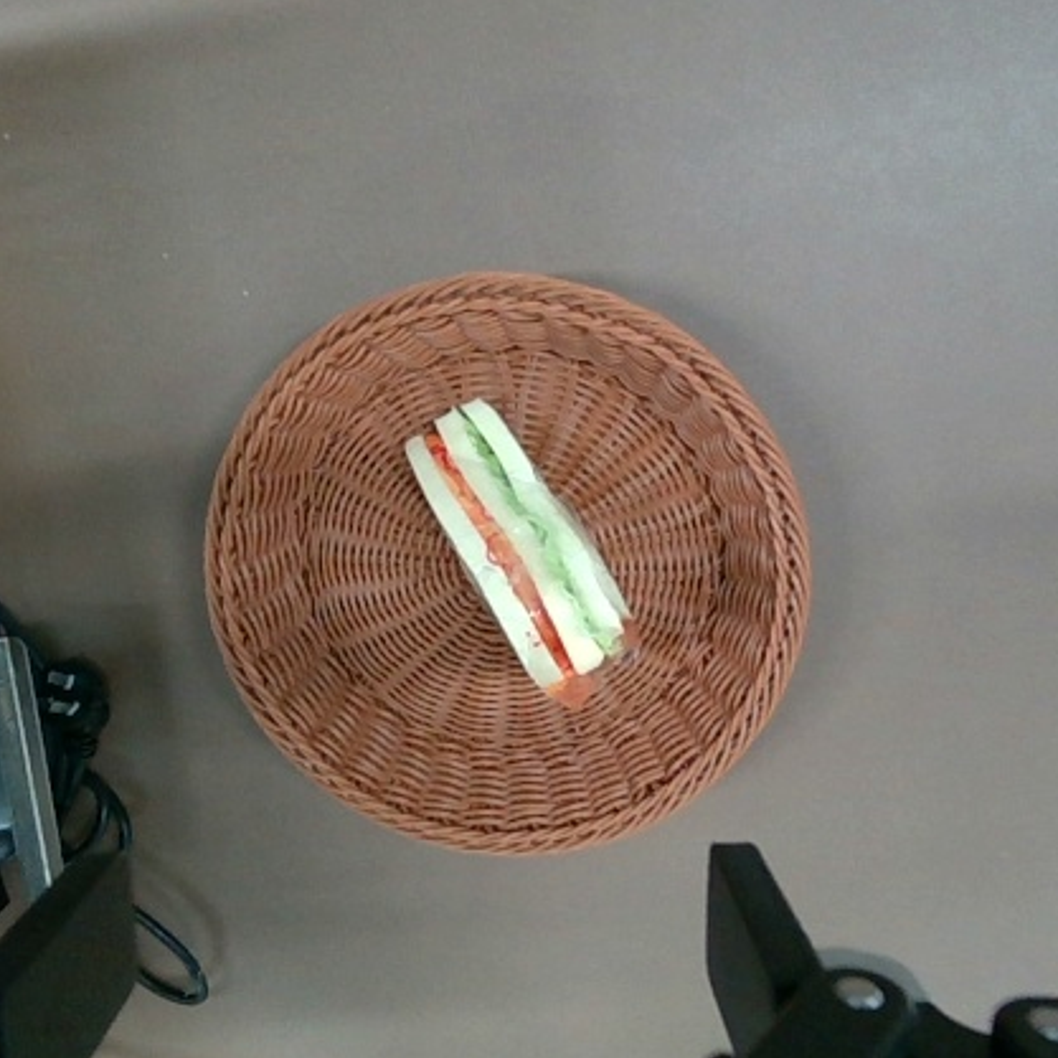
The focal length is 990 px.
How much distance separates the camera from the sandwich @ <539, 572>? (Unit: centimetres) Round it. Approx. 42 centimetres.
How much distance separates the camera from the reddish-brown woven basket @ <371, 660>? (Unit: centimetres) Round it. Approx. 53 centimetres.
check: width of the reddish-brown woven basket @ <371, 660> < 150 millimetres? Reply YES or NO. NO.
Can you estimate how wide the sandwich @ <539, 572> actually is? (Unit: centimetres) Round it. Approx. 5 centimetres.
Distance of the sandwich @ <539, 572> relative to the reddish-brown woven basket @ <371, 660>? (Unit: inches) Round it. Approx. 6 inches.
